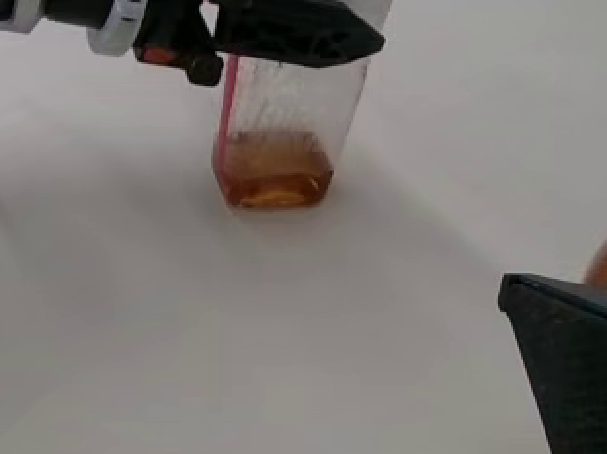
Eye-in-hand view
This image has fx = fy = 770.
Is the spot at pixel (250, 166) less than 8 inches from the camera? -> no
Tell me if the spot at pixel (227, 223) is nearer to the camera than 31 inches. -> yes
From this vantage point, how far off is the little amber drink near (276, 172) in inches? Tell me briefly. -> Depth: 15 inches.
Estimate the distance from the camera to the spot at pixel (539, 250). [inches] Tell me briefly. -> Its depth is about 16 inches.
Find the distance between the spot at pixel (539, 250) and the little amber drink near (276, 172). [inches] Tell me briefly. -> Looks like 5 inches.
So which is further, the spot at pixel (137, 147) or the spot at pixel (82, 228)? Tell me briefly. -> the spot at pixel (137, 147)
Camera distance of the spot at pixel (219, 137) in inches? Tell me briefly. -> It's 15 inches away.
